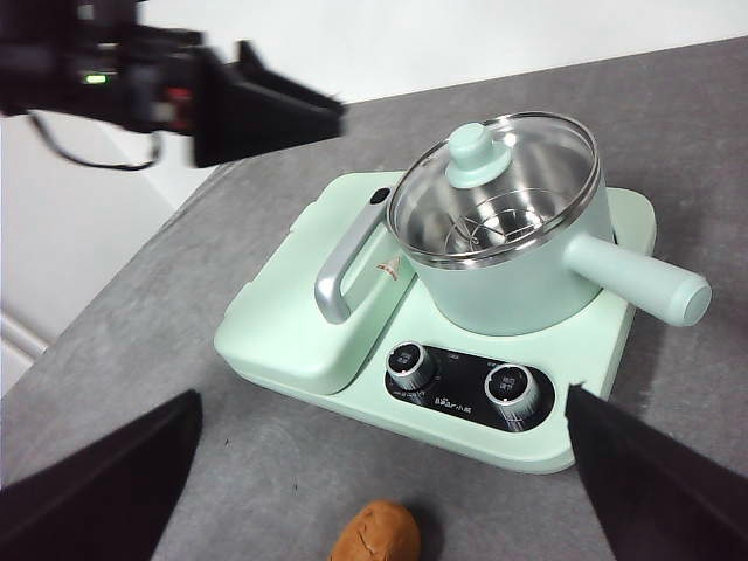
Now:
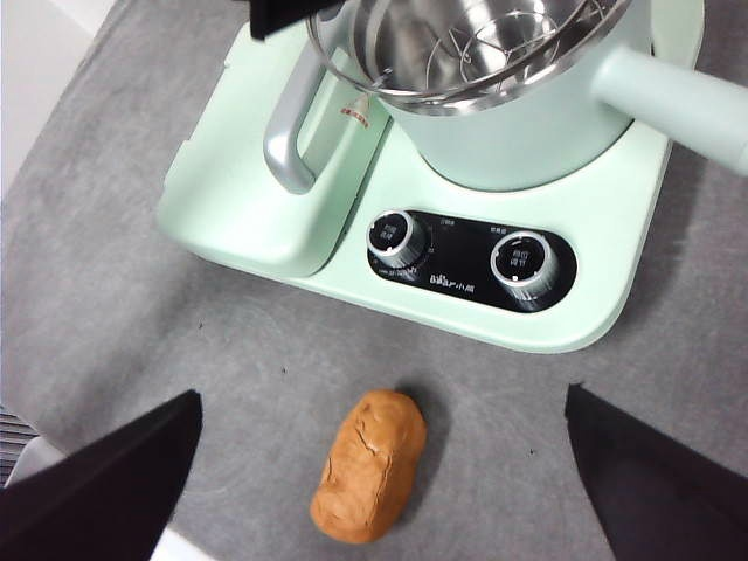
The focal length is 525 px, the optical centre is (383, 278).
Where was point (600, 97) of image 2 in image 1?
[570, 267]
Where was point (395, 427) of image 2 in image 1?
[394, 532]
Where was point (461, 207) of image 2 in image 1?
[464, 345]
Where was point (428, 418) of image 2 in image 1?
[423, 536]
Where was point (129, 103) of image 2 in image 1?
[200, 256]
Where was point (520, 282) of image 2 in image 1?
[508, 402]
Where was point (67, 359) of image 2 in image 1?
hidden
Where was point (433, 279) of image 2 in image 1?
[437, 401]
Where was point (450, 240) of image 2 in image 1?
[454, 369]
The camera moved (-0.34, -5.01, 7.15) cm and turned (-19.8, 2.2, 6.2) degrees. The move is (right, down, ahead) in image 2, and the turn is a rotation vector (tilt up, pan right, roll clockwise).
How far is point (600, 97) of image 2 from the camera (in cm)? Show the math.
Same point in image 1: (570, 267)
Lens distortion: small
Without the rotation = (570, 267) rotated by (19.8, -2.2, -6.2) degrees = (548, 57)
Shift in x = 548 - 600 = -52 px
Pixels from centre = 548 - 383 = 165 px
Depth = (focal length × move right - pixels from centre × move ahead) / shift = (525 × (-0.34) - 165 × 7.15) / (-52) = (-178.5 - 1179.75) / (-52) = -1358.25 / (-52) = 26.1 cm
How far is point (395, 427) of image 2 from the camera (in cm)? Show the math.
Same point in image 1: (394, 532)
Lens distortion: small
Without the rotation = (394, 532) rotated by (19.8, -2.2, -6.2) degrees = (389, 332)
Shift in y = 332 - 427 = -95 px
Pixels from centre = 332 - 278 = 54 px
Depth = (focal length × move down - pixels from centre × move ahead) / shift = (525 × (-5.01) - 54 × 7.15) / (-95) = (-2630.25 - 386.1) / (-95) = -3016.35 / (-95) = 31.8 cm
